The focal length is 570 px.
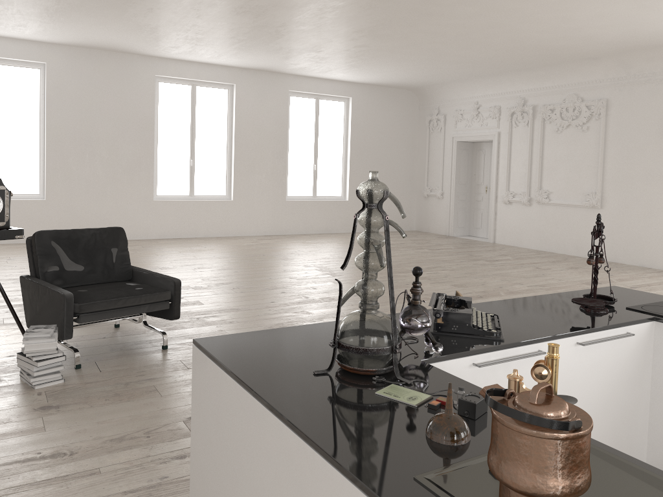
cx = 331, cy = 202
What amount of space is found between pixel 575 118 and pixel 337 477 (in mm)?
11584

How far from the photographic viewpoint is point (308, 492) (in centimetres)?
139

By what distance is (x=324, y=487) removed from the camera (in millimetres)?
1325

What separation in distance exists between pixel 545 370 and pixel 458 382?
0.61 m

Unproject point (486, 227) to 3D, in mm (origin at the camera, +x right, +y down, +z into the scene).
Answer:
(3889, 621, 14353)

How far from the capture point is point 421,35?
936 cm

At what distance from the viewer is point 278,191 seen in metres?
13.6

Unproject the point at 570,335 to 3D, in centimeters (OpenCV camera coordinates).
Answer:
(101, 56, 242)

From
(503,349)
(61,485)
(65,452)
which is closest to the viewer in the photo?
(503,349)

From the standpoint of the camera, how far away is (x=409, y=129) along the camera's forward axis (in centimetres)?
1554

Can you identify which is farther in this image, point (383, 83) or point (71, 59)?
point (383, 83)

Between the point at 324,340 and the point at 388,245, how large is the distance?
0.58m

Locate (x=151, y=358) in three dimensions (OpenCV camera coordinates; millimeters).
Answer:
(-1437, 1245, 4561)

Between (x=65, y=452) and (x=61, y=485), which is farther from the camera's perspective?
(x=65, y=452)

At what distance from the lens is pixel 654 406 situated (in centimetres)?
275

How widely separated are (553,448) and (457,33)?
8.95 meters

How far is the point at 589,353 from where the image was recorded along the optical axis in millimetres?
2498

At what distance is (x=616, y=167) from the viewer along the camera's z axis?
10.8 m

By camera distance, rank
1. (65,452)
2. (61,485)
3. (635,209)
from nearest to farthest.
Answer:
(61,485) → (65,452) → (635,209)

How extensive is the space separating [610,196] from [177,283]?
29.6ft

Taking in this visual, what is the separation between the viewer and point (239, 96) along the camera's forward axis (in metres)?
13.0

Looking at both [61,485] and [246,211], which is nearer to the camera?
[61,485]

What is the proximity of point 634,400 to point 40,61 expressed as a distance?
11306 millimetres
